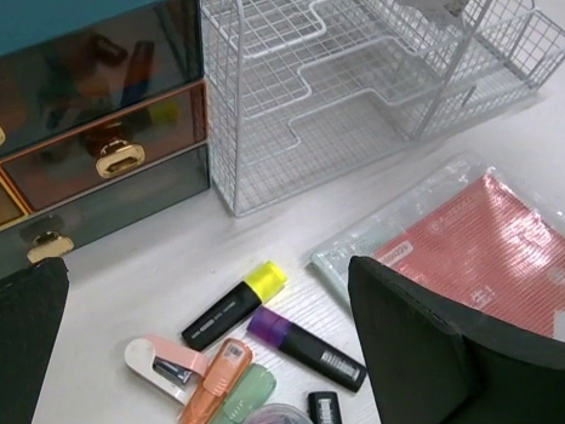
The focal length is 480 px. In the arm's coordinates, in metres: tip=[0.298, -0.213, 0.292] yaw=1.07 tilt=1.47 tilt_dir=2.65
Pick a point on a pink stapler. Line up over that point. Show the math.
Pink stapler: at (166, 356)
Going straight down, the gripper lands at: (224, 420)
Error right in the picture ≈ -0.046 m
Error up in the picture ≈ 0.047 m
Picture right, in the arm's axes = (cos(yaw), sin(yaw)) = (cos(1.07), sin(1.07)) = (0.480, 0.877)
Picture up, in the arm's axes = (-sin(yaw), cos(yaw)) = (-0.877, 0.480)
Move = error right · picture right + error up · picture up = -0.046 · (0.480, 0.877) + 0.047 · (-0.877, 0.480) = (-0.063, -0.018) m
Target = tip + move = (0.298, -0.213) + (-0.063, -0.018) = (0.235, -0.231) m
Distance to move = √((-0.063)² + (-0.018)²) = 0.066 m
Lined up to begin with (within 0.02 m)? 0.066 ≥ 0.02, so no
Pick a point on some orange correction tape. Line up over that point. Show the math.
Orange correction tape: at (217, 384)
Going straight down, the gripper lands at: (224, 420)
Error right in the picture ≈ -0.005 m
Error up in the picture ≈ 0.027 m
Picture right, in the arm's axes = (cos(yaw), sin(yaw)) = (cos(1.07), sin(1.07)) = (0.480, 0.877)
Picture up, in the arm's axes = (-sin(yaw), cos(yaw)) = (-0.877, 0.480)
Move = error right · picture right + error up · picture up = -0.005 · (0.480, 0.877) + 0.027 · (-0.877, 0.480) = (-0.026, 0.009) m
Target = tip + move = (0.298, -0.213) + (-0.026, 0.009) = (0.272, -0.204) m
Distance to move = √((-0.026)² + 0.009²) = 0.028 m
Lined up to begin with (within 0.02 m)? 0.028 ≥ 0.02, so no
